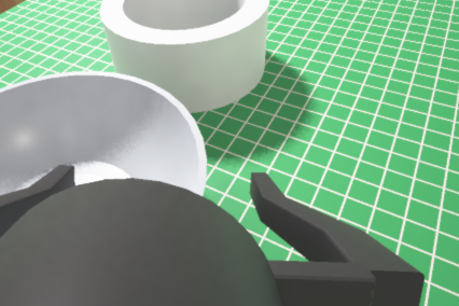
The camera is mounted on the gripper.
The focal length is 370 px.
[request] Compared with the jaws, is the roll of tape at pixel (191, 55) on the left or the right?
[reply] right
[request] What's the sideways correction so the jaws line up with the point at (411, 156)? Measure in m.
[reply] 0.122 m to the right
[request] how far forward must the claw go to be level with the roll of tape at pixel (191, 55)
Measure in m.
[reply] roughly 0.060 m
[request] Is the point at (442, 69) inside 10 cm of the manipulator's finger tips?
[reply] no
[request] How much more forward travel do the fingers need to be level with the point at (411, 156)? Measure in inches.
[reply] roughly 1.6 in
